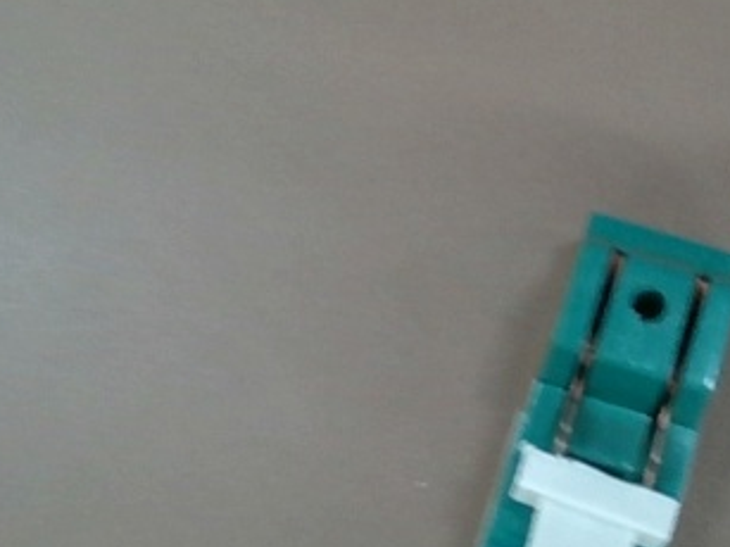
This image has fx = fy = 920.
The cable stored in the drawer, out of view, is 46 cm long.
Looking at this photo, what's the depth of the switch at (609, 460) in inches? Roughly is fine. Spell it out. Nine inches
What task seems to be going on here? Possibly approaching an electrical switch
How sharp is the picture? The picture is soft and slightly blurry.
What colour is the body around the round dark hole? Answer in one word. Green
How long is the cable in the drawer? 46 cm
